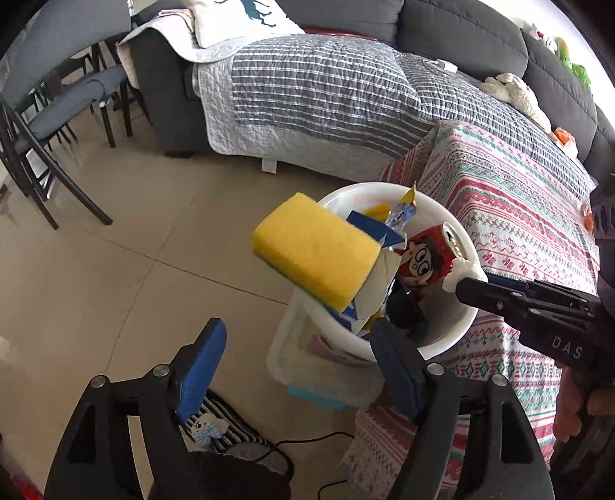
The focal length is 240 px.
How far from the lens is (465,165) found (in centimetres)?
28.7

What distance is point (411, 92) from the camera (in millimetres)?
378

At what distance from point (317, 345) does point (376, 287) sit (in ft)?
0.598

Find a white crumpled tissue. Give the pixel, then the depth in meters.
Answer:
(461, 271), 0.151 meters

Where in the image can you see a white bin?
(459, 327)

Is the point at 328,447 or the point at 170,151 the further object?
the point at 170,151

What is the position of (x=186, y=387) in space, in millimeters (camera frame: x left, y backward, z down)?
(40, -62, 45)

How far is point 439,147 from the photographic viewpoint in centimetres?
36.3

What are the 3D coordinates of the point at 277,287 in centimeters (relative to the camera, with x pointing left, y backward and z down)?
(6.3, -50.0, 8.0)

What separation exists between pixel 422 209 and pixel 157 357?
53.9 cm

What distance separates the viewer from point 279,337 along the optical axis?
1.089ft

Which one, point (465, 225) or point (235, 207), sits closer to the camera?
point (465, 225)

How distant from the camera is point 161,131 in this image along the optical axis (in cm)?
61.8

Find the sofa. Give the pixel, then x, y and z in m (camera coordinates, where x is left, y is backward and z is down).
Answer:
[326,85], at (-0.043, -0.414, -0.343)

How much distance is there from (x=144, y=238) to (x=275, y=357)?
49.7cm

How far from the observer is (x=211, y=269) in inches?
20.21

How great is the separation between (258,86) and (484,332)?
1.925ft

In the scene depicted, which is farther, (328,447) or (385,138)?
(385,138)

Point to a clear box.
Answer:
(319, 370)

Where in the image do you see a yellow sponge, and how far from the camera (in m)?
[319, 251], 0.163 m

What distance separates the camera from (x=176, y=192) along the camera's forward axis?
637 mm

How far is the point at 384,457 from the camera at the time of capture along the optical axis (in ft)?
0.640

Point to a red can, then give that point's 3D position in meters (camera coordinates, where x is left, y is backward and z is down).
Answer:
(428, 257), at (-0.113, -0.205, 0.006)
